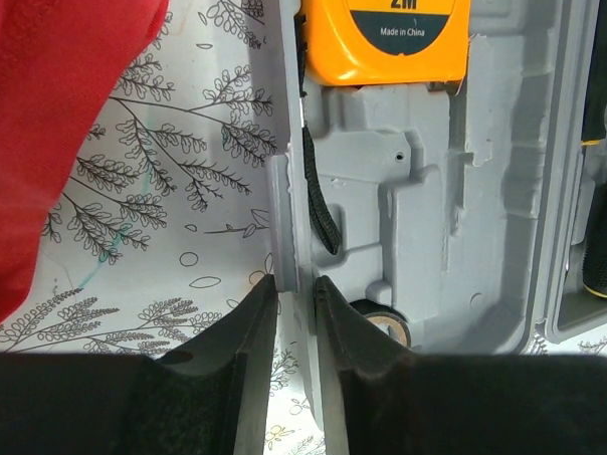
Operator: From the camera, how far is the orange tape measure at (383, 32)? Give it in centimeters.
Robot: 12.0 cm
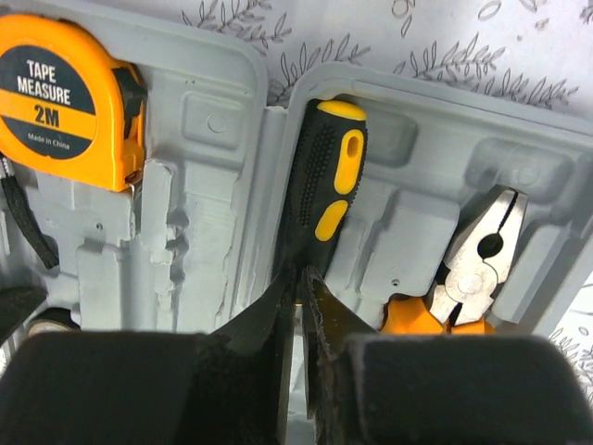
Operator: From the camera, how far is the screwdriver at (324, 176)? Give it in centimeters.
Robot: 12.4 cm
